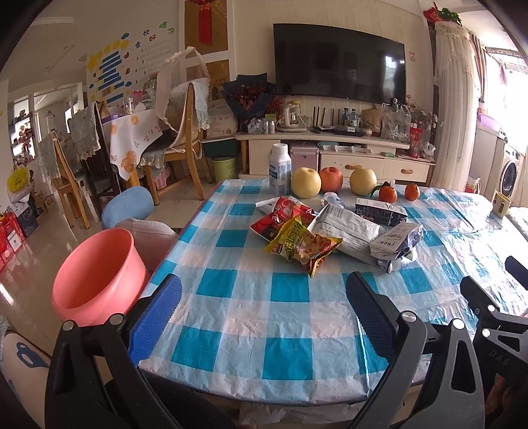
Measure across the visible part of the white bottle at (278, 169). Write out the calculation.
Real span ≈ 5.8 cm
Edges: (268, 169), (291, 169)
Span in the image = 291 - 268 = 23 px
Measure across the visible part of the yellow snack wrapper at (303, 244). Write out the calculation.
Real span ≈ 8.9 cm
Edges: (278, 230), (325, 257)
Span in the image = √((325 - 278)² + (257 - 230)²) = 54 px
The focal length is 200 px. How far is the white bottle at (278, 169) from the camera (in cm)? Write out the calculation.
Distance = focal length · real span / span in the image = 200 · 5.8 / 23 = 50.4 cm
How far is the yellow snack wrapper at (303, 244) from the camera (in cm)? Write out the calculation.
Distance = focal length · real span / span in the image = 200 · 8.9 / 54 = 33.0 cm
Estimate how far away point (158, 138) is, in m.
1.342
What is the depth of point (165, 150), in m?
1.288
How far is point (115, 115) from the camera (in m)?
0.954
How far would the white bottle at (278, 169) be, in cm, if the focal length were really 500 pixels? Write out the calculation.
Distance = focal length · real span / span in the image = 500 · 5.8 / 23 = 126.1 cm
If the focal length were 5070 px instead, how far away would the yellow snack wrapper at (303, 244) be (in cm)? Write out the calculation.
Distance = focal length · real span / span in the image = 5070 · 8.9 / 54 = 835.6 cm
